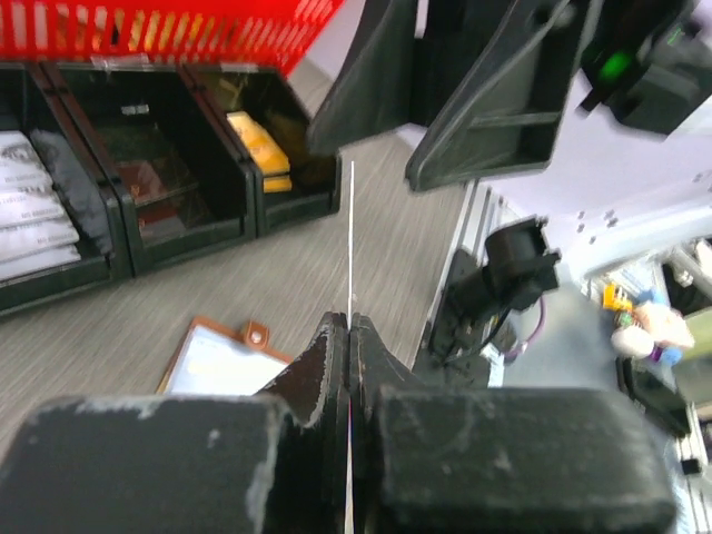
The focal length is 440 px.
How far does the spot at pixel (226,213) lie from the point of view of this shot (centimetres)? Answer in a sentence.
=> The distance from the camera to the spot at pixel (226,213) is 42.5 cm.
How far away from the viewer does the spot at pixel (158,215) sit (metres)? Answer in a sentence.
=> Looking through the camera, the spot at pixel (158,215) is about 0.402 m away.
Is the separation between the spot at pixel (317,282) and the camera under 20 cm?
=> No.
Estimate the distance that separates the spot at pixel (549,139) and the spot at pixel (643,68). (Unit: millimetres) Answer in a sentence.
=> The spot at pixel (643,68) lies at a distance from the spot at pixel (549,139) of about 118 mm.
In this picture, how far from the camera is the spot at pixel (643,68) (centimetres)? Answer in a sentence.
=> In camera coordinates, the spot at pixel (643,68) has a depth of 25.7 cm.
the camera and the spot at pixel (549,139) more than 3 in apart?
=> Yes.
